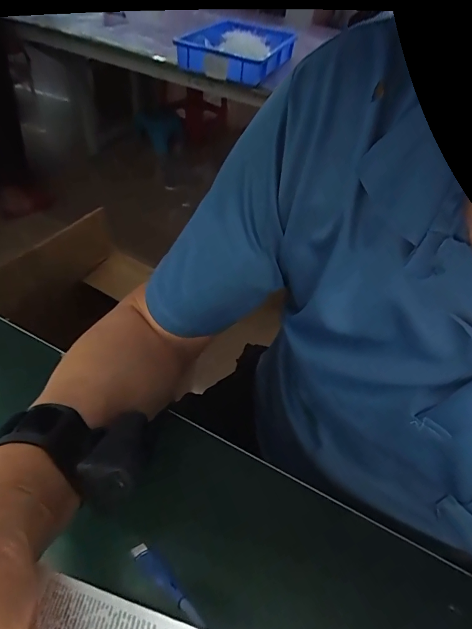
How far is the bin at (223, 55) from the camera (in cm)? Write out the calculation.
Edges: (173, 40), (289, 60)
Actual size ≈ 37.4 cm
Size in pixels = sqrt((289 - 173)^2 + (60 - 40)^2) = 118 px
Focal length ≈ 370 px
Distance = focal length * actual size / size in pixels = 370 * 37.4 / 118 = 117.3 cm
